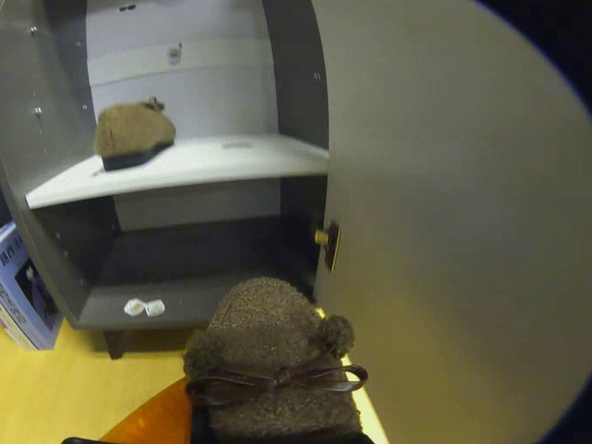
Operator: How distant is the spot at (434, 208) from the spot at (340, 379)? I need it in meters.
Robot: About 0.131 m, straight-line.
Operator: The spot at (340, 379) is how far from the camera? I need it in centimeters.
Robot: Maybe 10.2 cm.
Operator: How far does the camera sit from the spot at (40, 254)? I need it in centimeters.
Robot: Depth: 21.7 cm.
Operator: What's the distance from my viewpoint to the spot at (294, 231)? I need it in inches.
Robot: I'd estimate 19.6 in.
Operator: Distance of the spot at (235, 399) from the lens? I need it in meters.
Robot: 0.084 m, roughly.
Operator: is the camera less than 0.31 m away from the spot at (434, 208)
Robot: Yes.
